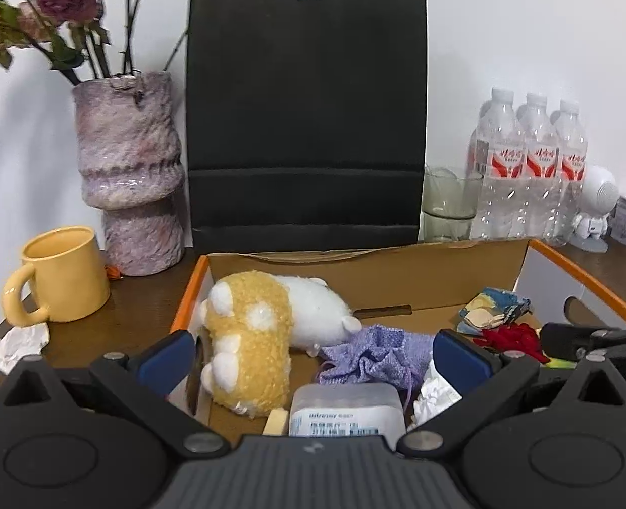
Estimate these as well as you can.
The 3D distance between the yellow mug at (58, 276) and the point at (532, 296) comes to forty-nine centimetres.
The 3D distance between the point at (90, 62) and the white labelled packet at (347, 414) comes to forty centimetres.
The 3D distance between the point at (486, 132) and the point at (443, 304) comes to twenty-five centimetres.
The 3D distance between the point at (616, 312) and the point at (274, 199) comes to thirty-five centimetres.
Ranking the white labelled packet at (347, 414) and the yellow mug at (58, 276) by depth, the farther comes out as the yellow mug.
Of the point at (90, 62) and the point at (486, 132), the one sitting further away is the point at (486, 132).
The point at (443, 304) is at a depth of thirty-seven centimetres.
